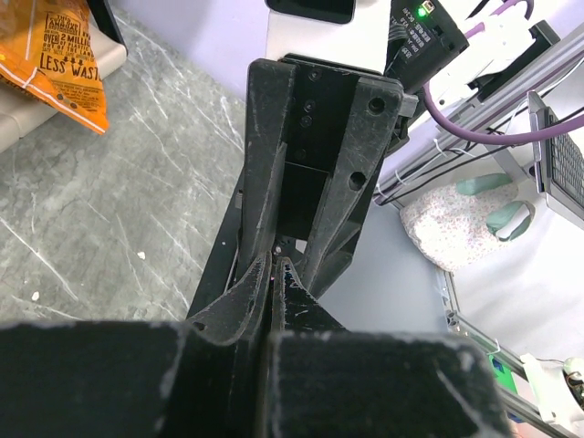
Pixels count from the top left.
range offset the spot at (222, 105) behind the spot at (41, 230): 31.5 centimeters
measured depth of the spot at (463, 37): 20.7 centimeters
depth of the spot at (518, 348): 94.9 centimeters
the spot at (218, 72) distance from lens: 69.6 centimeters
